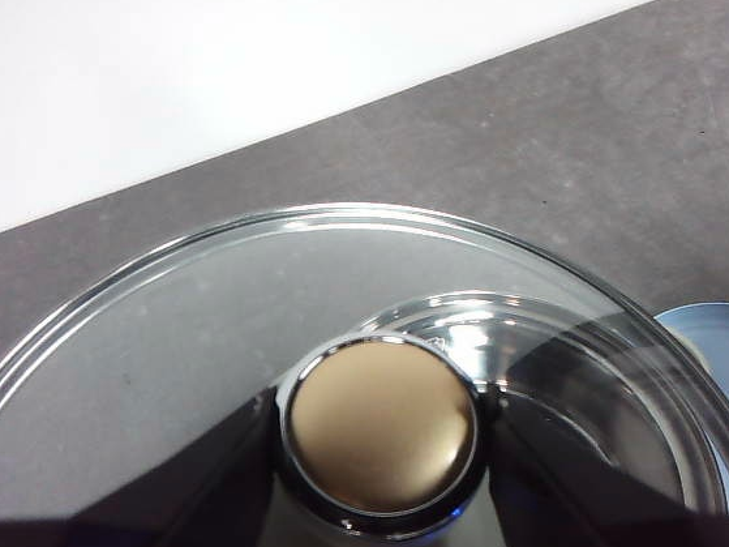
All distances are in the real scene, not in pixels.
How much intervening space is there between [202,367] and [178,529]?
134 mm

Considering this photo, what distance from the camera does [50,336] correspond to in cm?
17.9

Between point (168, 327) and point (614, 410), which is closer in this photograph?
point (614, 410)

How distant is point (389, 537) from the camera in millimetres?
104

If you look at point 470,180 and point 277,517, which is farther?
point 470,180

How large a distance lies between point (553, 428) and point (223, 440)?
0.058 m

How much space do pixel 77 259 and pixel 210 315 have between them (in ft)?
1.800

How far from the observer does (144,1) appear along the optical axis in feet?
2.039

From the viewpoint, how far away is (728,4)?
2.990 feet

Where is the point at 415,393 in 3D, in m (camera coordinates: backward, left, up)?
(-0.115, -0.010, -0.023)

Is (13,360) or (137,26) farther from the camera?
(137,26)

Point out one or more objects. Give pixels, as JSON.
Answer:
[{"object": "glass lid", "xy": [189, 325]}]

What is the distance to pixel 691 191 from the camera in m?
0.642

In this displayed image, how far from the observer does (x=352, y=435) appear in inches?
4.36

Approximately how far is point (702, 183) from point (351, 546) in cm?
66.9

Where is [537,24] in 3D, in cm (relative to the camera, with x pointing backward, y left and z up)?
(-87.7, -25.5, 36.7)

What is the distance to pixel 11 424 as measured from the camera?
0.175 m

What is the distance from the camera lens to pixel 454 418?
0.112 m
